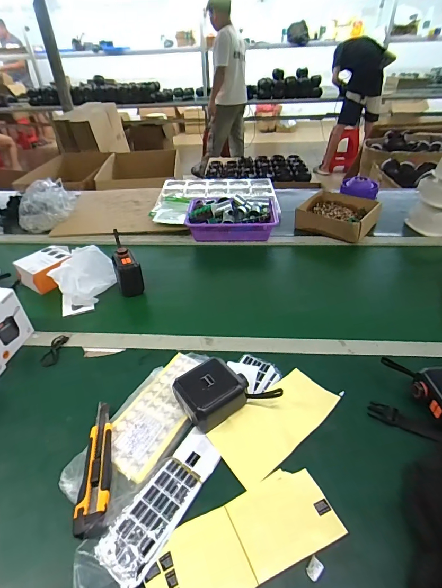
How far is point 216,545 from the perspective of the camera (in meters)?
0.386

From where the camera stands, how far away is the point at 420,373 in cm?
53.5

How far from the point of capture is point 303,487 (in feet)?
1.439

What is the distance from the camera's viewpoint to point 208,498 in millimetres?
426

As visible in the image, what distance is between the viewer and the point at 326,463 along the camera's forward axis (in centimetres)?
46.2

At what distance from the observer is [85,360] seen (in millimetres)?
635

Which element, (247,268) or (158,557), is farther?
(247,268)

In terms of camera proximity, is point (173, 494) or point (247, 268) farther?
point (247, 268)

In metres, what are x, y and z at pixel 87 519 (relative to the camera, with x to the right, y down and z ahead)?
(-0.165, 0.277, 0.403)

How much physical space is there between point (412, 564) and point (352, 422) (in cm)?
18.0

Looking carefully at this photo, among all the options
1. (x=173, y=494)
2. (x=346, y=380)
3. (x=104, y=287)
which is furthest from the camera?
(x=104, y=287)

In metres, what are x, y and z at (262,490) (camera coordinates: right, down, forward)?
(0.055, 0.261, 0.438)

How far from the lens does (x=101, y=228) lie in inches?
43.99

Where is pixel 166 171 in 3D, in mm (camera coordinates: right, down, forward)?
(-360, -814, 2153)

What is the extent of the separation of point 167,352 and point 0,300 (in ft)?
1.084

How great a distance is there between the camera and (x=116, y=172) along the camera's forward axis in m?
2.161

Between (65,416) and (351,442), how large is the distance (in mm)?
447

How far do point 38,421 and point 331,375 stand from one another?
503 mm

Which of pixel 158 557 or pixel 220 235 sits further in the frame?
pixel 220 235

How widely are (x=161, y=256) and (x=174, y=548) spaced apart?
0.789 metres

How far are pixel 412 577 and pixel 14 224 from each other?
1346 mm

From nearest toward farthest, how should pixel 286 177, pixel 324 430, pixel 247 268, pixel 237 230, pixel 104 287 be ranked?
pixel 324 430 → pixel 104 287 → pixel 237 230 → pixel 247 268 → pixel 286 177

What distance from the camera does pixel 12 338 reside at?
25.45 inches
